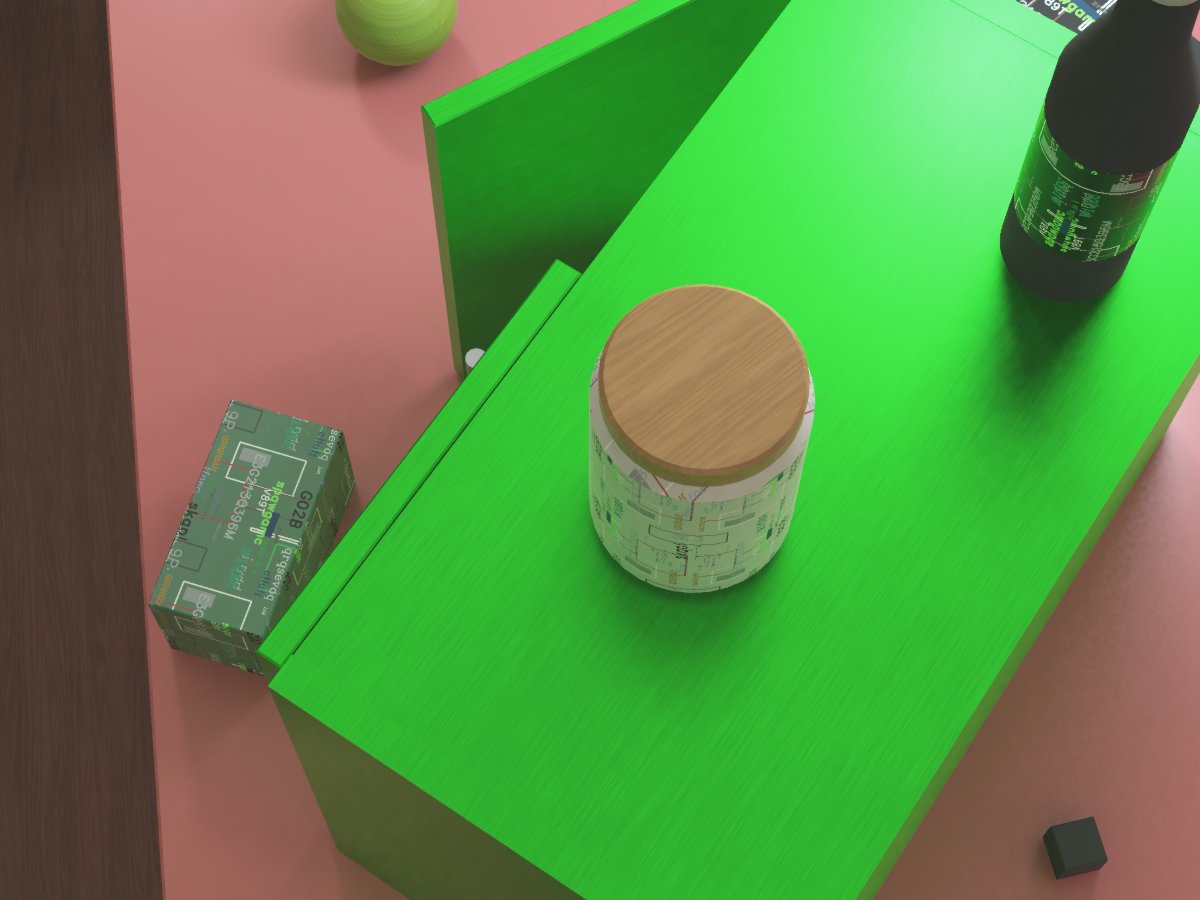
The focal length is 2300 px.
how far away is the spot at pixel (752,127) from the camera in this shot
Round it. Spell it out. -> One hundred nine centimetres
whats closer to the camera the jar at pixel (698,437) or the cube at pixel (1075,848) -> The jar
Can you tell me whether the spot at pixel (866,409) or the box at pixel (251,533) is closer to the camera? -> The spot at pixel (866,409)
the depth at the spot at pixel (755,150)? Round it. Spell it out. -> One hundred eight centimetres
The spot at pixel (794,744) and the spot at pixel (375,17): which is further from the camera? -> The spot at pixel (375,17)
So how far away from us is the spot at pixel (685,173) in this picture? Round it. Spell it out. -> One hundred eight centimetres
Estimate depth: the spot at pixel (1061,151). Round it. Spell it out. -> Ninety-five centimetres
